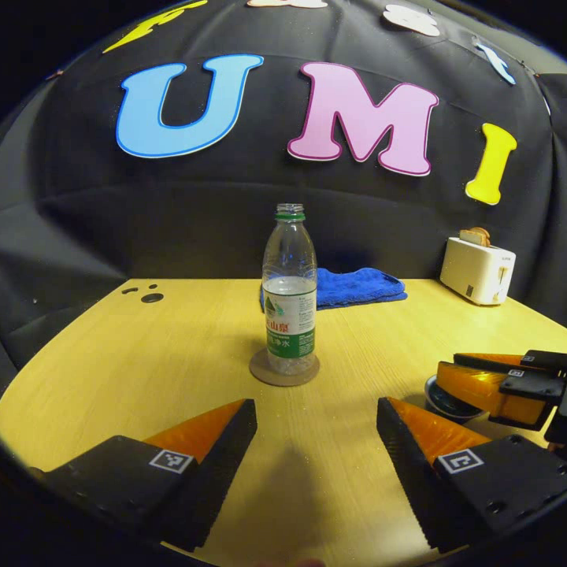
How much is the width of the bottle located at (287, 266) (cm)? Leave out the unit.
6.0
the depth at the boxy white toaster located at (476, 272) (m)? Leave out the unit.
0.547
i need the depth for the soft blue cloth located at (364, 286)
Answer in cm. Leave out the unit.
61.3
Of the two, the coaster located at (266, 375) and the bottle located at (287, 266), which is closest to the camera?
bottle
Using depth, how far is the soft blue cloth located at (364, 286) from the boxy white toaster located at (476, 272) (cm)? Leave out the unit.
30.5
